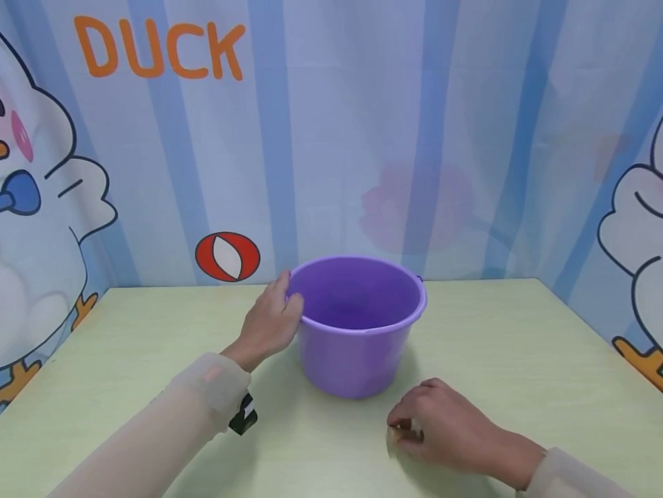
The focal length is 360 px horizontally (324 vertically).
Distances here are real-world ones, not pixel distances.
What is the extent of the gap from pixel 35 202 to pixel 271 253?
425 mm

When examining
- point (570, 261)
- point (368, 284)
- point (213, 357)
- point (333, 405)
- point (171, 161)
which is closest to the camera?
point (213, 357)

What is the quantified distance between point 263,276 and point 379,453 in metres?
0.46

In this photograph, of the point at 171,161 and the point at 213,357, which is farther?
the point at 171,161

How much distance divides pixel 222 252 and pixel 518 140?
63.5cm

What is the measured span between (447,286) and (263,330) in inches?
21.05

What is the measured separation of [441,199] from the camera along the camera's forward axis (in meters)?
0.74

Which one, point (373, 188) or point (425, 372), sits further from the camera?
point (373, 188)

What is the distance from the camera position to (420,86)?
2.048 ft

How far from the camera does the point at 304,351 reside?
553 millimetres

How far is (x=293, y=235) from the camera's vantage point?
0.76 m

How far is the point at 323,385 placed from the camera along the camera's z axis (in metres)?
0.55

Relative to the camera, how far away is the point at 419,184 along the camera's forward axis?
71.6 cm

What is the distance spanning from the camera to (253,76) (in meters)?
0.59

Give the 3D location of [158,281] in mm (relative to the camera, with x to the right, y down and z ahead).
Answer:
(-397, 83, 792)

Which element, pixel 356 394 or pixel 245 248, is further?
pixel 245 248

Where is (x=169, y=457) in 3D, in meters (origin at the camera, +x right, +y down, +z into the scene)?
(-0.140, 0.198, 0.298)

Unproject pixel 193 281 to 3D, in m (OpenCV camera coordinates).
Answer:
(-0.315, 0.082, 0.792)

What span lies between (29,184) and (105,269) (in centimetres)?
29.7

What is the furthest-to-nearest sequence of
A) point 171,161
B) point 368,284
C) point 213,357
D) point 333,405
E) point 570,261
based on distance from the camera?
point 570,261 → point 171,161 → point 368,284 → point 333,405 → point 213,357

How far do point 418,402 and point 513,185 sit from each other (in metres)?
0.53

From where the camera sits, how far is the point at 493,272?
856 millimetres

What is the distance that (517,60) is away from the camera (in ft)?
2.05
